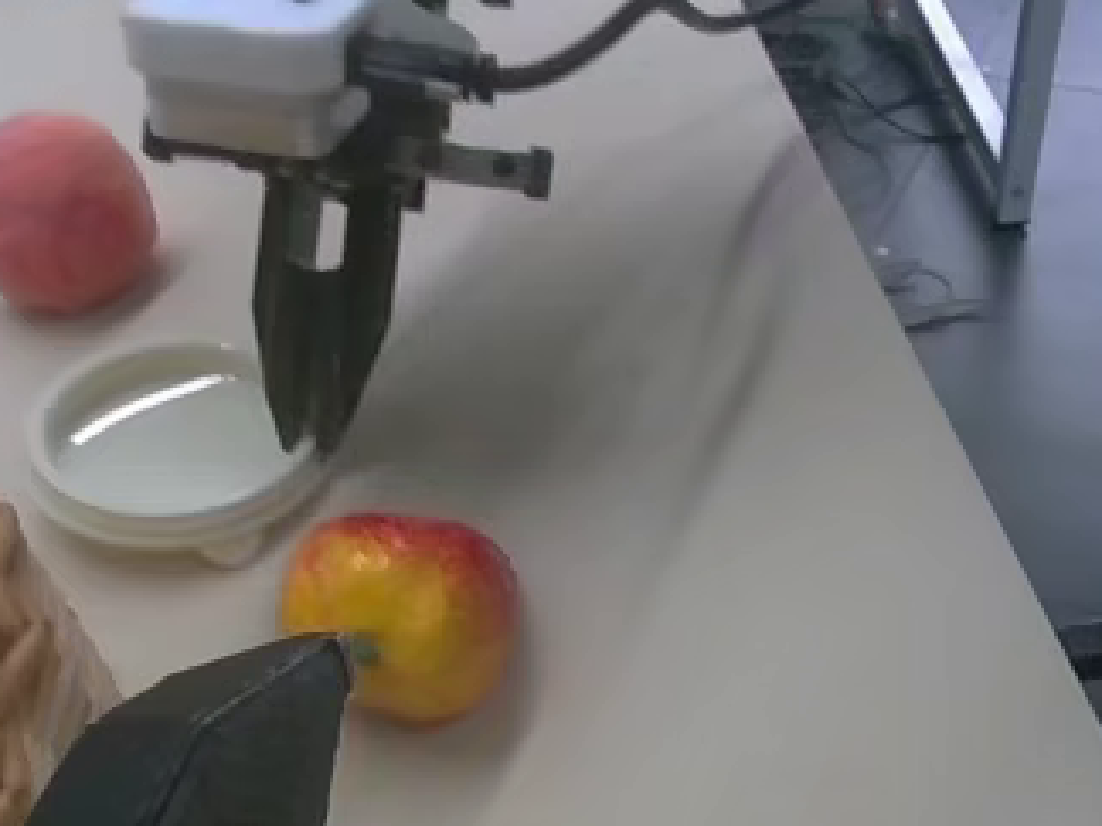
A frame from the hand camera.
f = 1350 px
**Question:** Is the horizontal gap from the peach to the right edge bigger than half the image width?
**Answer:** yes

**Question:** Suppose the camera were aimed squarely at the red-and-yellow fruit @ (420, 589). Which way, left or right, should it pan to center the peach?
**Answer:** left

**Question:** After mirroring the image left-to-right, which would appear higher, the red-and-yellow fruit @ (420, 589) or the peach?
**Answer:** the peach

